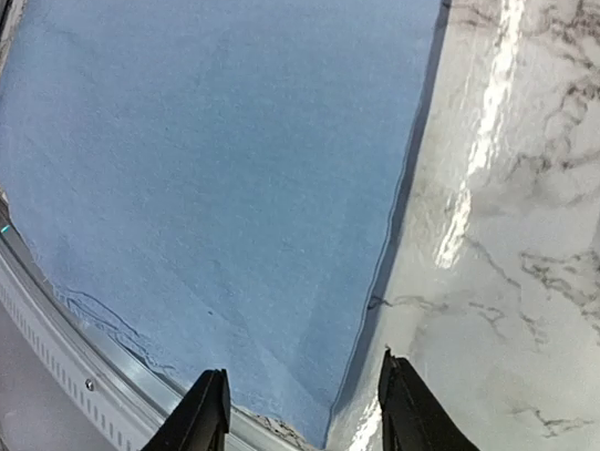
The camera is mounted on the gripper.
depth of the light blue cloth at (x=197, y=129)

178 millimetres

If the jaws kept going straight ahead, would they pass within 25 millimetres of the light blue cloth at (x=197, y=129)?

nope

